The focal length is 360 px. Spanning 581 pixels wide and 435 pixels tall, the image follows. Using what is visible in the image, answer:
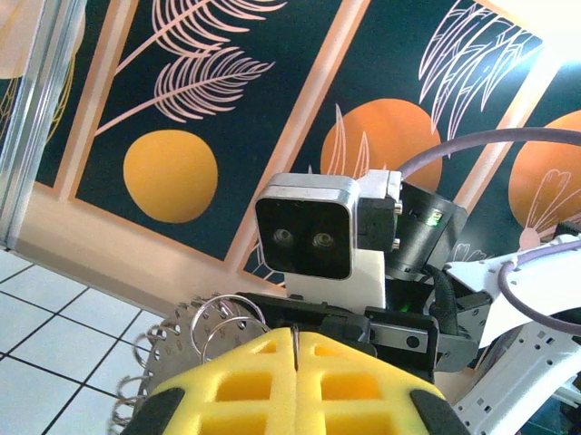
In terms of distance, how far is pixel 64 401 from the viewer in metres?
0.424

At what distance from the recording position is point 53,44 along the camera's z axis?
0.591 m

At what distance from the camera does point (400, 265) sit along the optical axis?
0.745ft

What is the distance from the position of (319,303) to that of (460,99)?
23.47 inches

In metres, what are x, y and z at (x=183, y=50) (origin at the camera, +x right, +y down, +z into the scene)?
(-0.181, -0.293, 0.616)

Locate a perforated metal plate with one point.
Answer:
(168, 358)

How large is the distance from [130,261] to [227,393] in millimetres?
714

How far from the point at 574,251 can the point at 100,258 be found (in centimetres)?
75.2

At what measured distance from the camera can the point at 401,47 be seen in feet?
2.021

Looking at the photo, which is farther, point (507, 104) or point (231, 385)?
point (507, 104)

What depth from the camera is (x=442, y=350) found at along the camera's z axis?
0.822ft

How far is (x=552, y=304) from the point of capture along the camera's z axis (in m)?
0.319

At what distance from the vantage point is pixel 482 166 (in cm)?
67.2

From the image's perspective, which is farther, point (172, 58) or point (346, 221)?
point (172, 58)

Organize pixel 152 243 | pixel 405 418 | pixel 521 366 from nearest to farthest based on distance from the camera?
pixel 405 418
pixel 521 366
pixel 152 243

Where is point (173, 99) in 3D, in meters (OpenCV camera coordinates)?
(-0.205, -0.215, 0.638)

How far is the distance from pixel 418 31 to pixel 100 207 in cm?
66.1

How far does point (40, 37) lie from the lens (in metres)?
0.581
